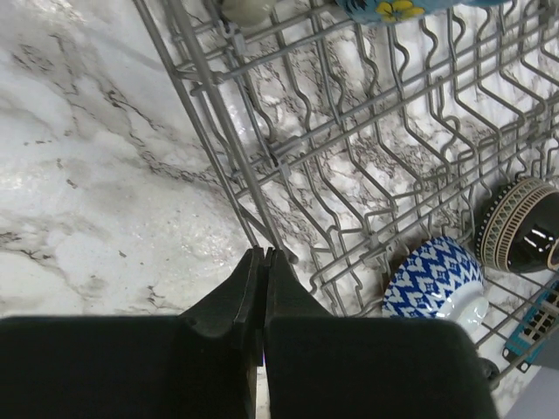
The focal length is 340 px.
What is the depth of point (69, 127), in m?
0.18
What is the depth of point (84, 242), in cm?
20.7
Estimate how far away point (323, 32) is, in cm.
21.8
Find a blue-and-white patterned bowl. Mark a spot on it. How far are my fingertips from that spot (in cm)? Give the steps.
Where the fingertips would meet: pixel (266, 257), depth ≈ 14.9 cm
Blue-and-white patterned bowl: pixel (438, 284), depth ≈ 31.0 cm
Forward = object depth − fingertip depth = 31.0 − 14.9 = 16.1 cm
Right of the fingertips ≈ 14.8 cm
Down from the fingertips ≈ 4.5 cm
Distance = √(forward² + right² + down²) = √(16.1² + 14.8² + 4.5²) = 22.3 cm
